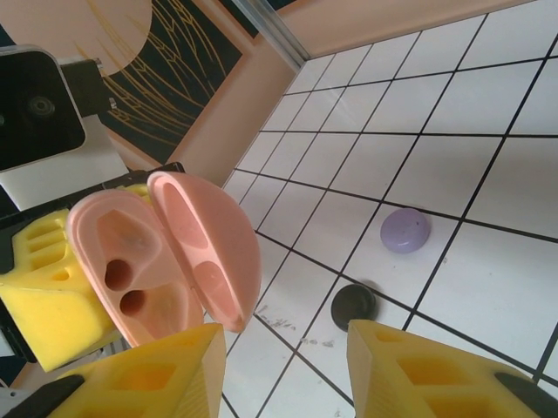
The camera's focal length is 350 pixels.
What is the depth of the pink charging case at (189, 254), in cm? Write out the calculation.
Real span: about 4.3 cm
Edges: (93, 287), (253, 233)
Span in pixels = sqrt((253 - 93)^2 + (287 - 233)^2) = 169 px
Distance = focal length * real span / span in pixels = 350 * 4.3 / 169 = 8.9 cm
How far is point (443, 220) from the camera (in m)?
0.343
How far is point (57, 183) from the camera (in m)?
0.161
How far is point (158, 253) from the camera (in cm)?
9.6
